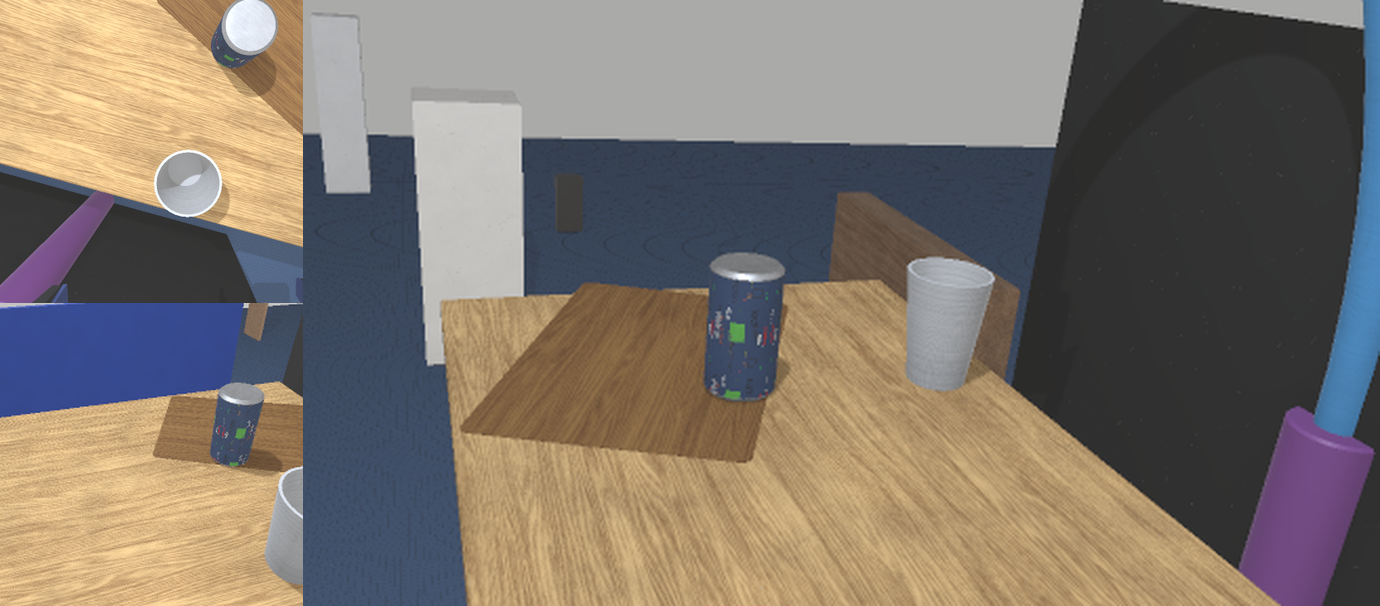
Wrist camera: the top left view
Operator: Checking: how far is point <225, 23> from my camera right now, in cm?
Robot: It's about 37.7 centimeters away.
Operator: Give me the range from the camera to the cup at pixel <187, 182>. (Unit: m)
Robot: 0.520 meters from the camera.
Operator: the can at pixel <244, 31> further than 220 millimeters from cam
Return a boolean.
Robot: true
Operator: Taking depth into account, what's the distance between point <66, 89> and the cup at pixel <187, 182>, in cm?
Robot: Looks like 23.1 centimeters.
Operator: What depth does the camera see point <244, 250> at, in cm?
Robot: The depth is 129.6 centimeters.
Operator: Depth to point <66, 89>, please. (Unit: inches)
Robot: About 20.5 inches.
